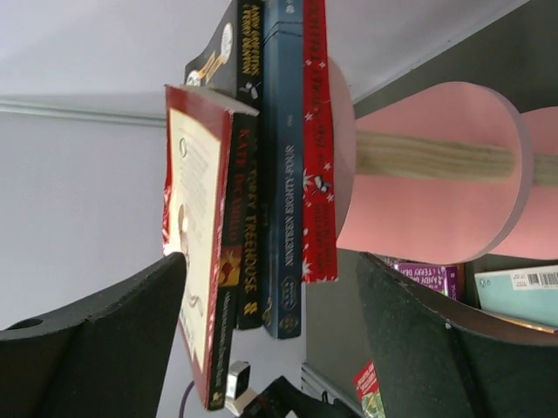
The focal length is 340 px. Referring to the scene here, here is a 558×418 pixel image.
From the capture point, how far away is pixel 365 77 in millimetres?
719

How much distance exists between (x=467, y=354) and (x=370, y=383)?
749mm

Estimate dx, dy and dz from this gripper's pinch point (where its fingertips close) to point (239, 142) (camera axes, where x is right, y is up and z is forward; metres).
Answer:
(-0.015, 0.054, 0.017)

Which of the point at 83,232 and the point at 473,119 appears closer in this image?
the point at 473,119

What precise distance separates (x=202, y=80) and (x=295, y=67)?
4.29 inches

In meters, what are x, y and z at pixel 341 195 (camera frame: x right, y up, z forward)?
(0.037, 0.010, 0.204)

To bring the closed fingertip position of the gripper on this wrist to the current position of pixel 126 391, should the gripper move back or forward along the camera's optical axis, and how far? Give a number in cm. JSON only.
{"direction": "back", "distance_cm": 6.0}

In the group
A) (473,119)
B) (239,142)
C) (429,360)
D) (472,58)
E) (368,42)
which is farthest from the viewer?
(368,42)

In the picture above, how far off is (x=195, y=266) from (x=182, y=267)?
3.57 inches

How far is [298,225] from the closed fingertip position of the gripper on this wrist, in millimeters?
45

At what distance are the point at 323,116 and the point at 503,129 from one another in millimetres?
174

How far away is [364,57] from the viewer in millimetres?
636

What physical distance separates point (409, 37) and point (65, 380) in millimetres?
660

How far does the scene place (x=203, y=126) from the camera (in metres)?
0.20

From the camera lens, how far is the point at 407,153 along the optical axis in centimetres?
22.8

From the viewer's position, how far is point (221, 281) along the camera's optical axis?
191 mm

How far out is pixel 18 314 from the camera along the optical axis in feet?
2.65

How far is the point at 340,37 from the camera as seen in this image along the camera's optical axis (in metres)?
0.57

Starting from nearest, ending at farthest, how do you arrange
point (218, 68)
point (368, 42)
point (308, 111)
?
point (308, 111) → point (218, 68) → point (368, 42)

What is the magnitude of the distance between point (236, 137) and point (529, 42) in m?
0.48

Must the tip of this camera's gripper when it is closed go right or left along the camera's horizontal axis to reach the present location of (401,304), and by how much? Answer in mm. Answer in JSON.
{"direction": "right", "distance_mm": 38}

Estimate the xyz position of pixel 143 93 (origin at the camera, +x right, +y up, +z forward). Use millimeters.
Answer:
(-310, 271, 778)

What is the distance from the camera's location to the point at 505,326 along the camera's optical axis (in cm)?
7.5

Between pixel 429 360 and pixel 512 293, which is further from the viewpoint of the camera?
pixel 512 293

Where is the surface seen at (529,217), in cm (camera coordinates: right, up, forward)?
(30.5, -0.7, 41.0)

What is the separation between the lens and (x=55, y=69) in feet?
2.14
